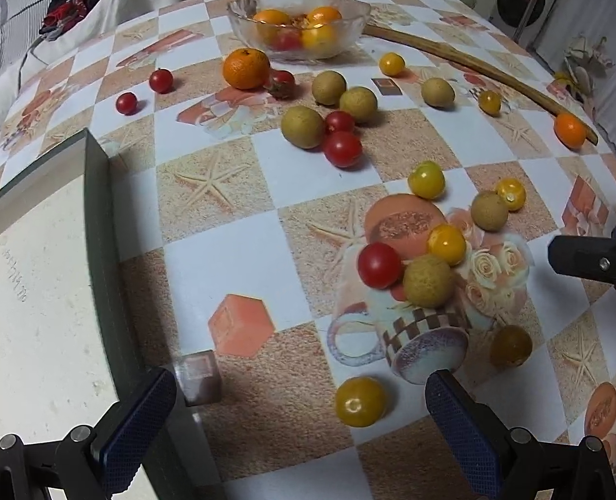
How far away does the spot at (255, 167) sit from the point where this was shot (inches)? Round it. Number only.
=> 7
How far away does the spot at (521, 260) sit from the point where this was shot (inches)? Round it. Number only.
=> 6
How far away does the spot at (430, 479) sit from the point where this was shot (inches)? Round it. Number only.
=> 4
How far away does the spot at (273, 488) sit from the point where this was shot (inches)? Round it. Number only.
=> 4
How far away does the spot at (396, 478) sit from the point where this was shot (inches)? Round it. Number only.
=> 4
